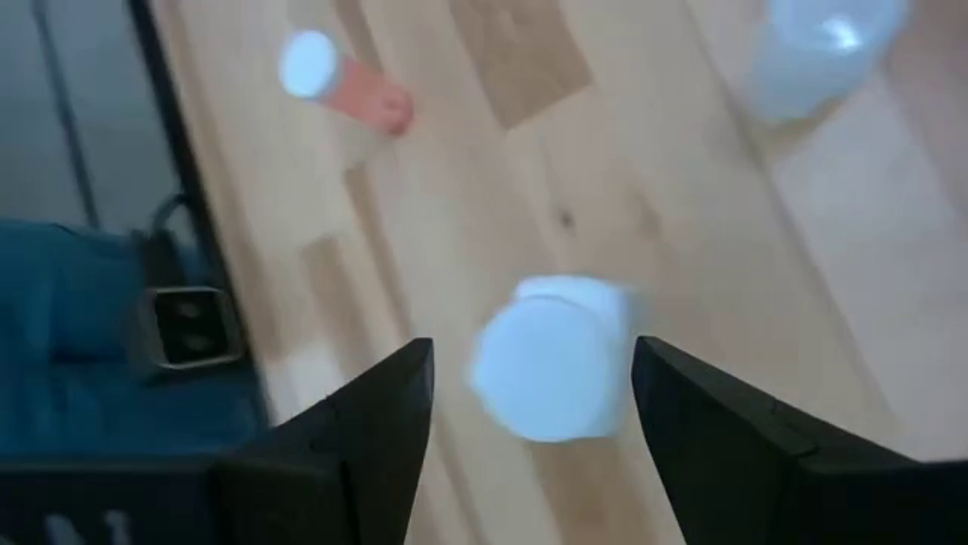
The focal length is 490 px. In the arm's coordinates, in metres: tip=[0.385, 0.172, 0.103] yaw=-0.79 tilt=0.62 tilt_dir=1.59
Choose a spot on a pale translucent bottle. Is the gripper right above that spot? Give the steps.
Pale translucent bottle: at (825, 37)
Spot straight below the gripper: (567, 351)
Offset right in the picture ≈ 0.062 m
Offset up in the picture ≈ 0.081 m
Picture right, in the arm's axes = (cos(yaw), sin(yaw)) = (cos(-0.79), sin(-0.79)) = (0.704, -0.710)
Picture up, in the arm's axes = (-sin(yaw), cos(yaw)) = (0.710, 0.704)
Move = offset right * picture right + offset up * picture up = 0.062 * (0.704, -0.710) + 0.081 * (0.710, 0.704) = (0.101, 0.013) m
New position = tip + move = (0.385, 0.172) + (0.101, 0.013) = (0.486, 0.185) m
Distance to move = sqrt(0.101^2 + 0.013^2) = 0.102 m
Lined up (within 0.02 m)? 0.102 >= 0.02, so no
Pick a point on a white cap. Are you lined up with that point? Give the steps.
White cap: at (310, 59)
Spot straight below the gripper: (567, 351)
Offset right in the picture ≈ -0.107 m
Offset up in the picture ≈ 0.106 m
Picture right, in the arm's axes = (cos(yaw), sin(yaw)) = (cos(-0.79), sin(-0.79)) = (0.704, -0.710)
Picture up, in the arm's axes = (-sin(yaw), cos(yaw)) = (0.710, 0.704)
Move = offset right * picture right + offset up * picture up = -0.107 * (0.704, -0.710) + 0.106 * (0.710, 0.704) = (0.000, 0.151) m
New position = tip + move = (0.385, 0.172) + (0.000, 0.151) = (0.385, 0.323) m
Distance to move = sqrt(0.000^2 + 0.151^2) = 0.151 m
Lined up (within 0.02 m)? 0.151 >= 0.02, so no
